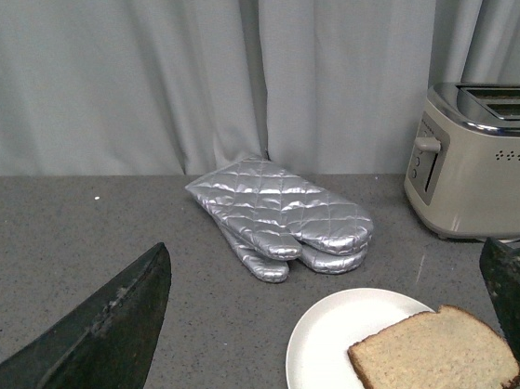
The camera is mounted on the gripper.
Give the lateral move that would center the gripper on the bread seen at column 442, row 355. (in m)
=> About 0.145m right.
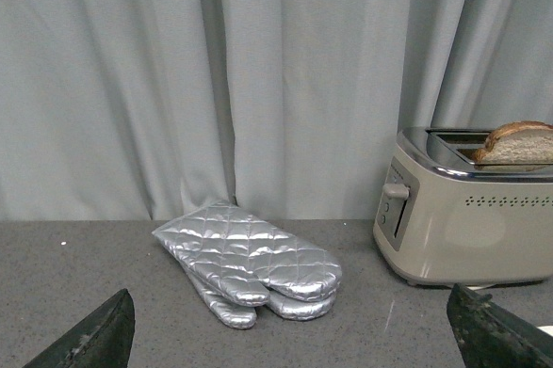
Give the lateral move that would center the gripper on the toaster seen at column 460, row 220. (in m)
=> About 0.249m right.
